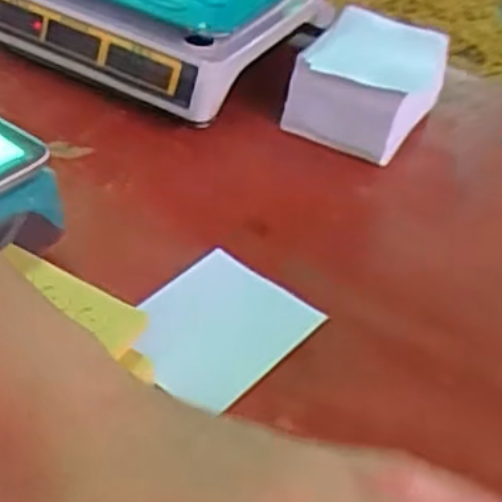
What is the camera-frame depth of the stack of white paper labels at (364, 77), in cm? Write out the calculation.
Opposite edges: (295, 59), (434, 105)
Real span parallel to the image plane ≈ 15.3 cm
Apparent span = √((434 - 295)² + (105 - 59)²) = 146 px
Focal length ≈ 800 px
Depth = focal length × real span / apparent span = 800 × 15.3 / 146 = 83.8 cm
